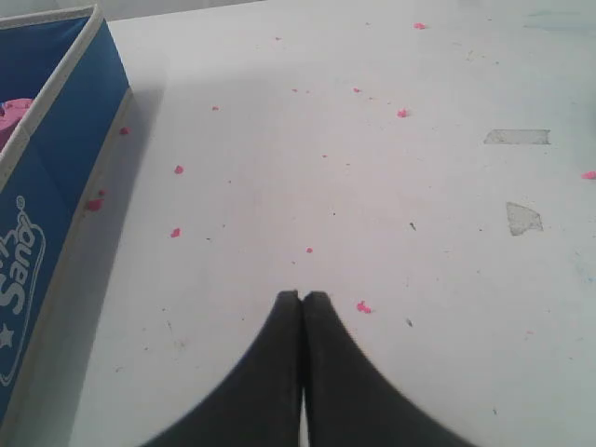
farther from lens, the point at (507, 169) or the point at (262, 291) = point at (507, 169)
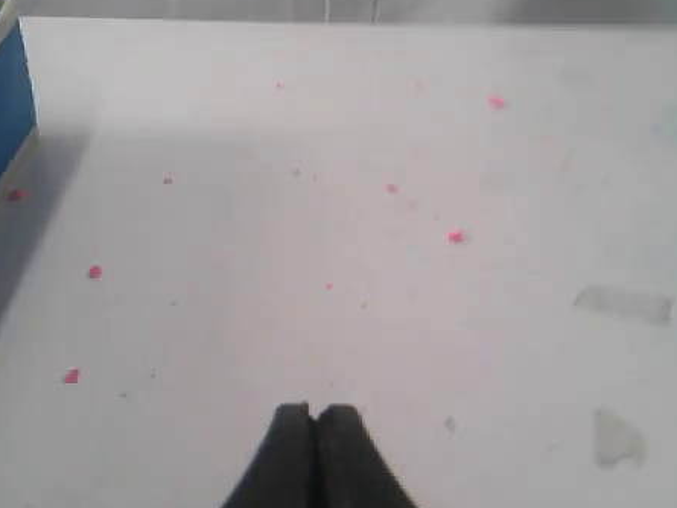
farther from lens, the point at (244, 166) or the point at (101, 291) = point at (244, 166)
